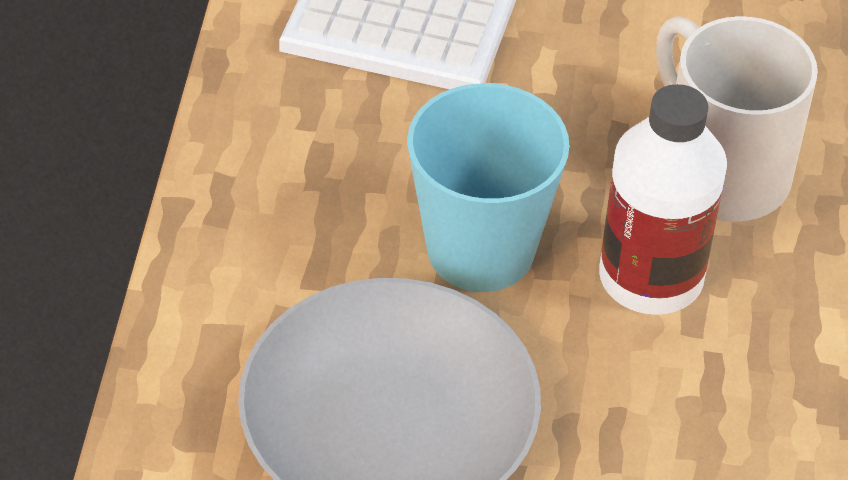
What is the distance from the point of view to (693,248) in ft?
3.869

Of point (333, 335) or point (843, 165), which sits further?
point (843, 165)

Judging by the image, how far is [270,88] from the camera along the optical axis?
4.345ft

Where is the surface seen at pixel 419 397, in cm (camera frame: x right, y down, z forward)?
(-0.2, 8.6, 117.2)

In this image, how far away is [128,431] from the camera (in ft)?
3.801

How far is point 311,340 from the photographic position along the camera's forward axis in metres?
1.182

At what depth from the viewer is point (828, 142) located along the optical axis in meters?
1.306

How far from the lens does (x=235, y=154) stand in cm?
128.9

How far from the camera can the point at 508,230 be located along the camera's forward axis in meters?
1.172

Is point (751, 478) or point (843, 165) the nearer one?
point (751, 478)

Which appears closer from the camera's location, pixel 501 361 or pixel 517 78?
pixel 501 361

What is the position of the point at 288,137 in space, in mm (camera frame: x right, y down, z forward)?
(-82, -62, 1298)

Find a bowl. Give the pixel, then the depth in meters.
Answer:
(389,387), 1.176 meters

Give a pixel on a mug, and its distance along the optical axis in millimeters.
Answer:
(746, 81), 1278 millimeters

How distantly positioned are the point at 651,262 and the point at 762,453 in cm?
12.0

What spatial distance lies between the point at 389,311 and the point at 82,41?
1.254 m

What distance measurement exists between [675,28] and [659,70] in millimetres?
43

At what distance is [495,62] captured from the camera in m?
1.343

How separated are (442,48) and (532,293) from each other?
0.612 ft
